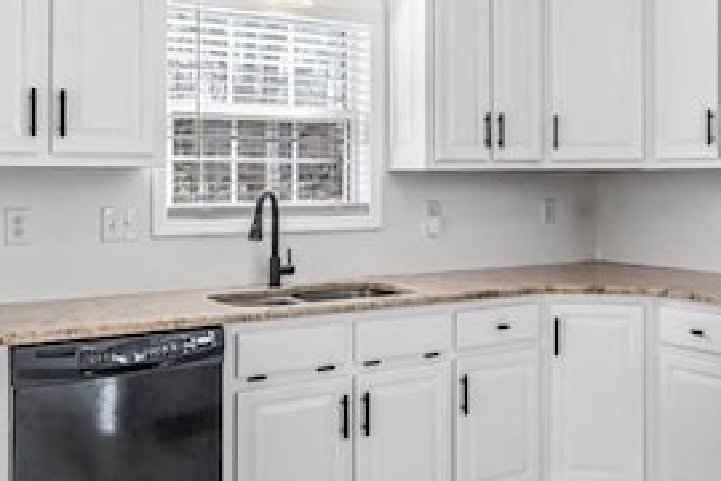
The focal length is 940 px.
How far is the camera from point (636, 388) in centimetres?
365

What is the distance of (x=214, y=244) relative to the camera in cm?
368

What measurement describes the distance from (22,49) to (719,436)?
272 centimetres

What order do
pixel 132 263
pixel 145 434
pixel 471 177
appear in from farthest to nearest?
pixel 471 177 → pixel 132 263 → pixel 145 434

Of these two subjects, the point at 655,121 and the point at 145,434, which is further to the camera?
the point at 655,121

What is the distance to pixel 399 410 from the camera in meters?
3.41

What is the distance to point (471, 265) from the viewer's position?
14.2ft

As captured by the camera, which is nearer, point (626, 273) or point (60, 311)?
point (60, 311)

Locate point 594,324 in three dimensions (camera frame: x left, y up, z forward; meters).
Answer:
(-0.94, -0.33, 3.70)

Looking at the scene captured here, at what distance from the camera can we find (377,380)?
335cm

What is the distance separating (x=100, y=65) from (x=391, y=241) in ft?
5.01

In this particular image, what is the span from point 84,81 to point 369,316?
1.23 meters

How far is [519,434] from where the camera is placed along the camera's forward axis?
3720mm

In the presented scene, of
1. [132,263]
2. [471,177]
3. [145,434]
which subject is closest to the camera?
[145,434]

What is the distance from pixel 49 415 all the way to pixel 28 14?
1212 millimetres

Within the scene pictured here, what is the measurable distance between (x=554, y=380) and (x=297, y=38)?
5.76 ft

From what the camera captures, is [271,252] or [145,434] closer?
[145,434]

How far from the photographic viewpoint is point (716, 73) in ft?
11.8

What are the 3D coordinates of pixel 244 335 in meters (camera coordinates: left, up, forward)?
(0.36, -0.30, 3.07)

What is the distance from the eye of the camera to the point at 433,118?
382cm

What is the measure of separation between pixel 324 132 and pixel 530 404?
1413mm

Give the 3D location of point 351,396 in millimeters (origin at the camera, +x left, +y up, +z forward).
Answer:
(23, -533, 3288)

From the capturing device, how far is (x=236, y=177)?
12.5ft
